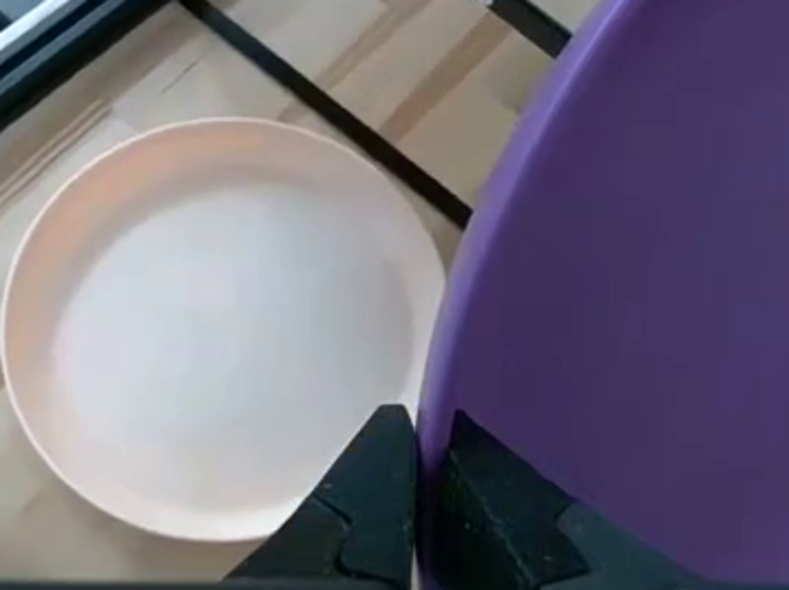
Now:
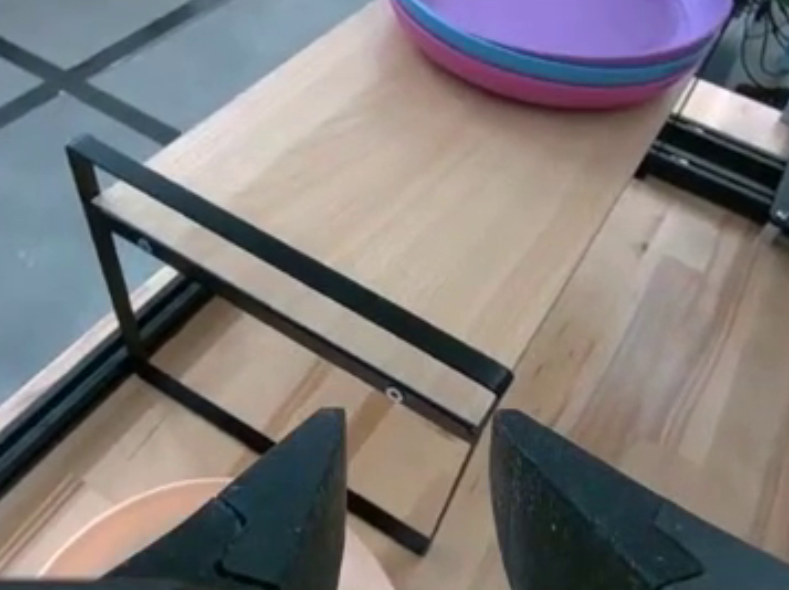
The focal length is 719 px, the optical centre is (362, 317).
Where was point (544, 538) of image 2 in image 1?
on the gripper
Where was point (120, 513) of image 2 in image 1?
[148, 142]
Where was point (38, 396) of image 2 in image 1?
[62, 5]
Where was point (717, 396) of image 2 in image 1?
out of view
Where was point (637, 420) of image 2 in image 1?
hidden
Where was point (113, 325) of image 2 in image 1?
out of view
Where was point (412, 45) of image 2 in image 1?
out of view
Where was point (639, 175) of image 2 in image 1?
out of view
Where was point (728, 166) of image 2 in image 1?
out of view
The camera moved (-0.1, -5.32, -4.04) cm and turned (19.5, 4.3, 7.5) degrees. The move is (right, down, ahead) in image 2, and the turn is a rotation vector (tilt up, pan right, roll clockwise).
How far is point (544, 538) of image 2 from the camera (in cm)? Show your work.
In image 1: it moves with the camera, so can't triangulate
Depth ≈ 8.2 cm
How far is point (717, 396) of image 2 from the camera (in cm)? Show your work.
In image 1: out of view, so can't triangulate
Depth ≈ 47.3 cm
